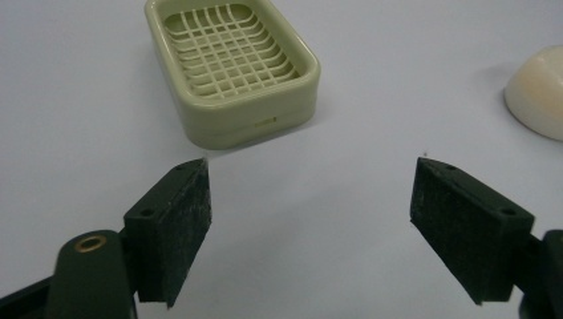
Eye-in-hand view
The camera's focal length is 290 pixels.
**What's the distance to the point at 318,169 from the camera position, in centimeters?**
About 16.8 cm.

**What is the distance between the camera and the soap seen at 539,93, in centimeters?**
Maybe 18.3 cm.

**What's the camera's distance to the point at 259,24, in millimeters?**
The depth is 214 mm.

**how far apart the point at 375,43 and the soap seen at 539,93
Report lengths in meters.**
It's about 0.119 m.

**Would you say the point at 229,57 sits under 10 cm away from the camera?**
Nope

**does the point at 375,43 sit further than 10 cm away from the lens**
Yep

